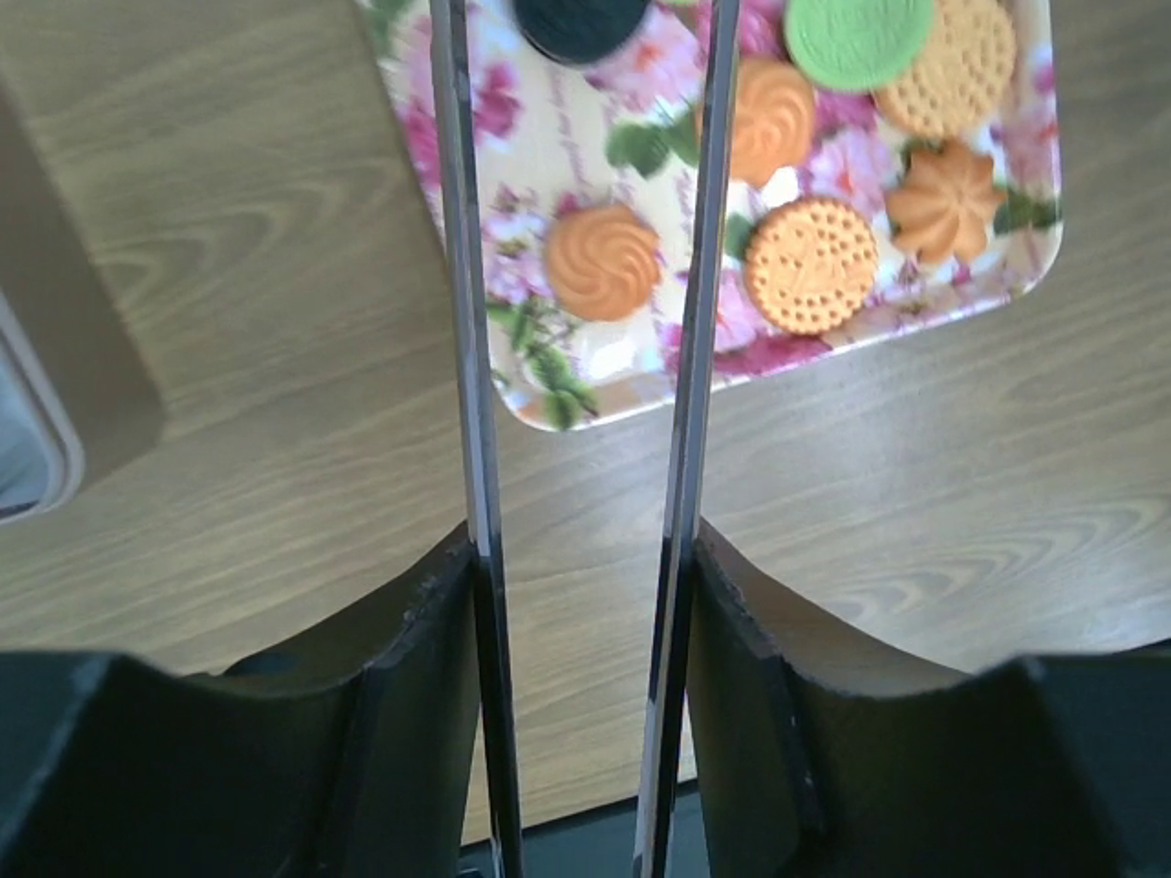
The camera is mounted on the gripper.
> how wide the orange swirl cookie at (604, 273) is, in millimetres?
41 mm
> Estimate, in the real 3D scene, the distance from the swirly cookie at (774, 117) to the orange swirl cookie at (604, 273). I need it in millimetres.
76 mm
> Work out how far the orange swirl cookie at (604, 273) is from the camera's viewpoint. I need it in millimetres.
251 mm
